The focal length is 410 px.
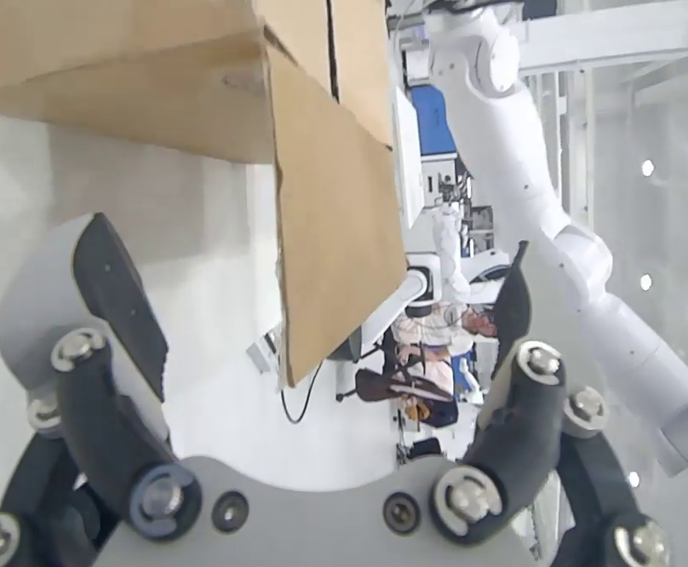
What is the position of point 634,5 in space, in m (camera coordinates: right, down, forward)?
(3.598, -3.380, 4.568)

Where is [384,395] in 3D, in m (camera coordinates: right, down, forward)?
(0.293, 0.806, 3.115)

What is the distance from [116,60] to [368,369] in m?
3.07

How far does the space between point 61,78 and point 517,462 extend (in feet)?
0.69

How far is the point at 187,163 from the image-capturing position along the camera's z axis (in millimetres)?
343

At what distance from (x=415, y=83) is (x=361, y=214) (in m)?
6.97

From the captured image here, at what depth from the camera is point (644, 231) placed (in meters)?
5.90

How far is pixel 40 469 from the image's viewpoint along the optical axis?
76 mm

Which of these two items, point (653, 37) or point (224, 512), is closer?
point (224, 512)

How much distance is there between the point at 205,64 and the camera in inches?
5.96

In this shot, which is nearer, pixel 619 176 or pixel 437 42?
pixel 437 42

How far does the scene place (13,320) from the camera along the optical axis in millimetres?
77

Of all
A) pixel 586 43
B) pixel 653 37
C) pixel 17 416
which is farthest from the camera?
pixel 586 43

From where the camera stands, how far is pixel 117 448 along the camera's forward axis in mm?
70

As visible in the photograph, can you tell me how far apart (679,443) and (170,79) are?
2.090 ft

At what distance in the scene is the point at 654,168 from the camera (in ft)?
18.22

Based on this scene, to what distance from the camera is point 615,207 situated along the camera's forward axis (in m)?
6.15

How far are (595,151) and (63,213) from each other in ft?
24.23

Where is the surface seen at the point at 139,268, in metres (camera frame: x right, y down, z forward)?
(-0.150, -0.010, 0.288)

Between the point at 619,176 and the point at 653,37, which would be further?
the point at 619,176

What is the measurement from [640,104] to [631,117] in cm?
21.8

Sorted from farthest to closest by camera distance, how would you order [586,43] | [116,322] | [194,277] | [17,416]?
[586,43] > [194,277] > [17,416] > [116,322]

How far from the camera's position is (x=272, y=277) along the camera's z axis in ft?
1.71
